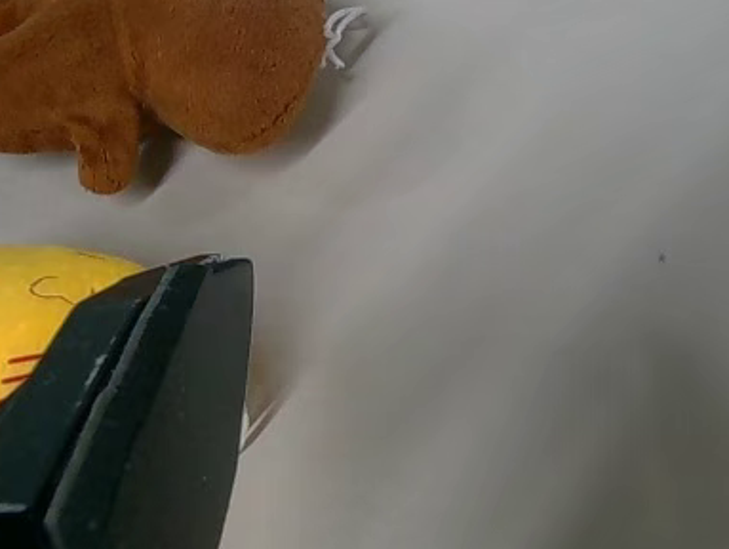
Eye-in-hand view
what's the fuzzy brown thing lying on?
a plain pale grey surface

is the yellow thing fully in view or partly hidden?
it's partly hidden behind the dark gripper finger.

Between pixel (564,542) and pixel (12,100), which is further from where the shot was taken? Tell me briefly.
Pixel (12,100).

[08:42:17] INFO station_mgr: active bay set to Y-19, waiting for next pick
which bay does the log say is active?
the log says the active bay is Y-19.

Which is farther away in this picture, pixel (427,426) or pixel (155,176)? Tell me briefly.
Farther: pixel (155,176)

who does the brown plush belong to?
can't tell from the photo

The brown toy at pixel (145,42) closer than pixel (29,271)?
nope

